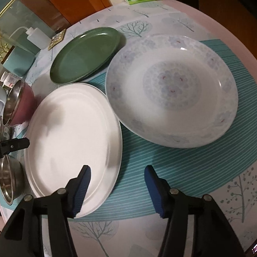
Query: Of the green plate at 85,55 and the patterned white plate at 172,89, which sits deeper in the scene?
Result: The green plate.
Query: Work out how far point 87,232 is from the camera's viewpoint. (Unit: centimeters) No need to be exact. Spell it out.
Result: Thirteen centimetres.
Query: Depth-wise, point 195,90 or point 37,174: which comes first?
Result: Point 195,90.
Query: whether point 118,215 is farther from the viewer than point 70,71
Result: Nope.
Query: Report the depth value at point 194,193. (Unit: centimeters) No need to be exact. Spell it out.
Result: Twelve centimetres.
